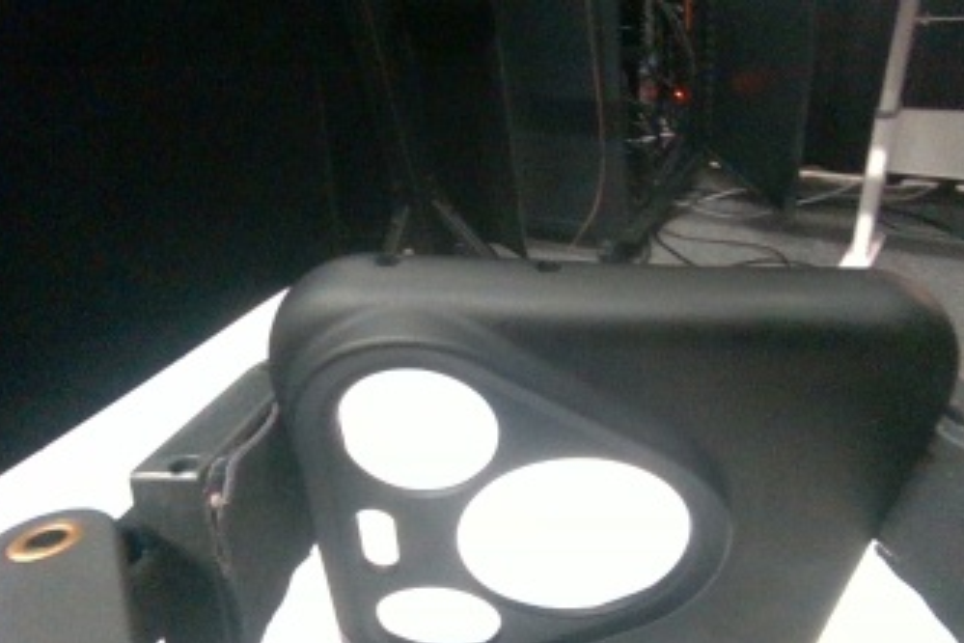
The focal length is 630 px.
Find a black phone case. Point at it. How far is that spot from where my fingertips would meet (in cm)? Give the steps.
Where the fingertips would meet: pixel (572, 394), depth: about 11.2 cm
Black phone case: pixel (606, 479), depth: about 7.7 cm
Forward = object depth - fingertip depth = 7.7 - 11.2 = -3.5 cm
Right of the fingertips: about 0.1 cm
Down from the fingertips: about 0.8 cm
Straight-line distance = sqrt(forward^2 + right^2 + down^2) = sqrt((-3.5)^2 + 0.1^2 + 0.8^2) = 3.6 cm
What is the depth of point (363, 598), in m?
0.09
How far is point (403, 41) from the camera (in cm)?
138.0
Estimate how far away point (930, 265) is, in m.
1.57
